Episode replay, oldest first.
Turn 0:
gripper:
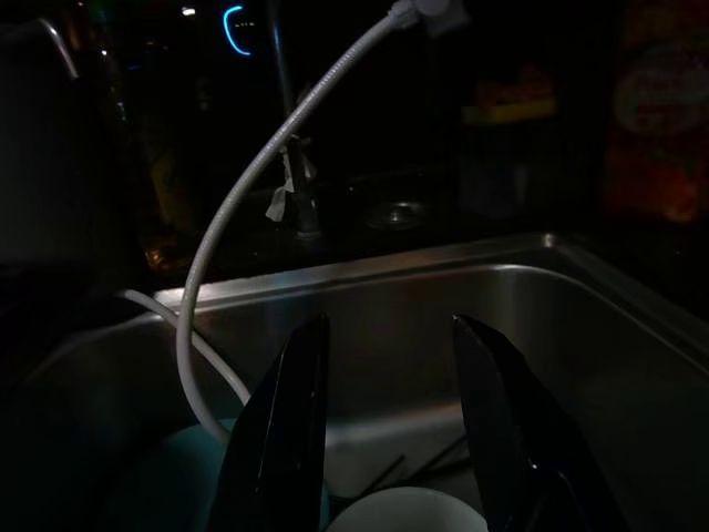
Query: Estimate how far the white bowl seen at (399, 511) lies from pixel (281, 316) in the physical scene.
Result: 208 millimetres
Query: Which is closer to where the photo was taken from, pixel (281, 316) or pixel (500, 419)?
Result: Pixel (500, 419)
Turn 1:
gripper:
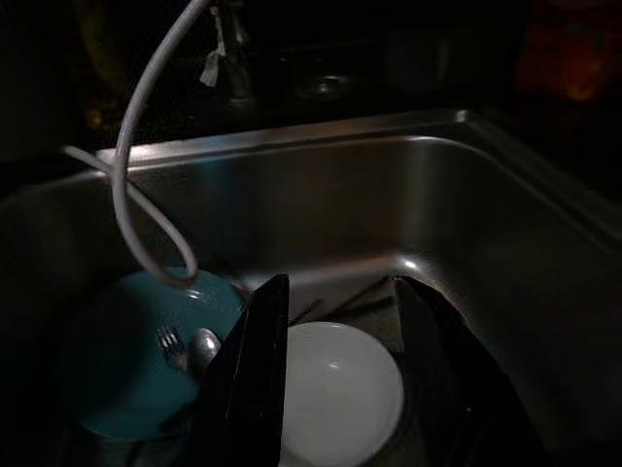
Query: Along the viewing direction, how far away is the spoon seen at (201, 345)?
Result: 427 millimetres
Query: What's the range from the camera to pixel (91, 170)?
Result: 421 millimetres
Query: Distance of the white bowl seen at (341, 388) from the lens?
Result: 377 millimetres
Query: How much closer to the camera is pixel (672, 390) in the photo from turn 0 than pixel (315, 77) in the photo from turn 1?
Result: 174 millimetres
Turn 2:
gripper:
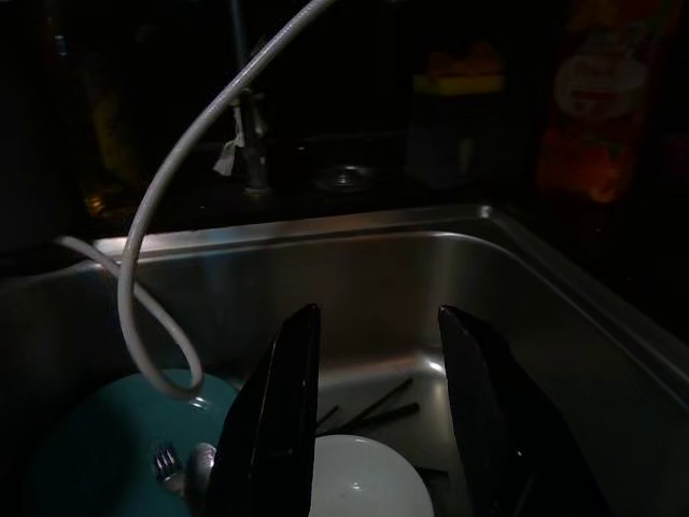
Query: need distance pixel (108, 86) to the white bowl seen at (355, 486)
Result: 429 millimetres
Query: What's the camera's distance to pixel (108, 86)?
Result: 409 millimetres
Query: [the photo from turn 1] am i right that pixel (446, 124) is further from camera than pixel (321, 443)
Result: Yes
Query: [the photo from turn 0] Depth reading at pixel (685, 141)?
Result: 384 millimetres
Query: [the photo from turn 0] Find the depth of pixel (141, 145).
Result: 423 millimetres
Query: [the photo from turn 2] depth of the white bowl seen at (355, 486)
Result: 377 millimetres
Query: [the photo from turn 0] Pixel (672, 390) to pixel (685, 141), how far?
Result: 216 millimetres
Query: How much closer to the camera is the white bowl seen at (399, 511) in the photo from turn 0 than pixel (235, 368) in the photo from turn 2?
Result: 113 millimetres
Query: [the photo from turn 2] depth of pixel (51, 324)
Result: 416 millimetres
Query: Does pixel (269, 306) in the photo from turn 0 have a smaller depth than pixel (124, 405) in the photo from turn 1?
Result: No
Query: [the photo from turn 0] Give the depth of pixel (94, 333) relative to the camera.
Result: 430 millimetres
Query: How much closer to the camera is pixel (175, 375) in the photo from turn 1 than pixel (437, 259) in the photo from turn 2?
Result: 67 millimetres
